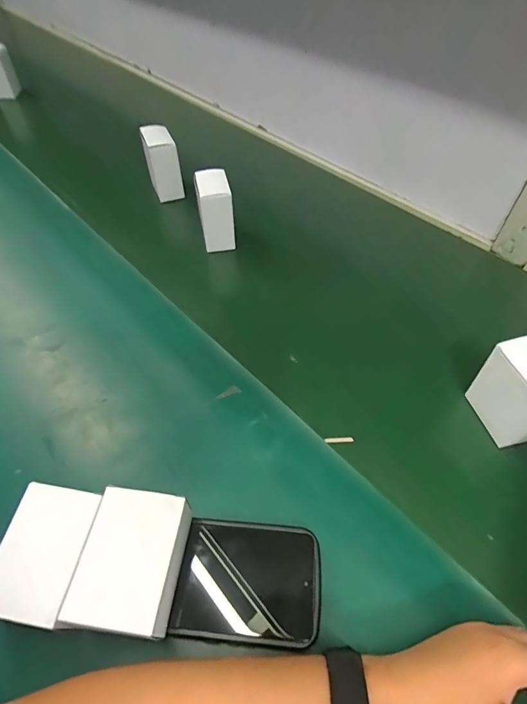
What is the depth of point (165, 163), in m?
0.610
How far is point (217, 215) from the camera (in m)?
0.531
